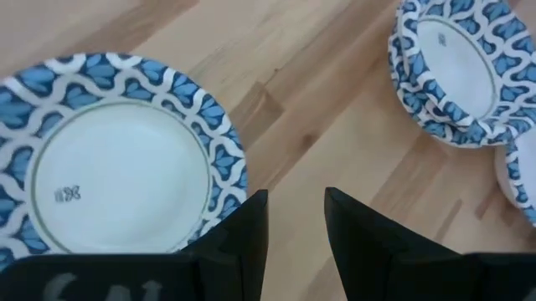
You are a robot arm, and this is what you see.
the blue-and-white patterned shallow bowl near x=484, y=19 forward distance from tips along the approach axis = 25 centimeters
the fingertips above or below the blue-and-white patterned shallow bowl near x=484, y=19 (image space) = Below
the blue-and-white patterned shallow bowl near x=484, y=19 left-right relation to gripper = Right
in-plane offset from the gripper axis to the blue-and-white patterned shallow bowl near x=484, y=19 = Right by 23 centimeters / up by 9 centimeters
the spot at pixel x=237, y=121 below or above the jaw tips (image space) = Above
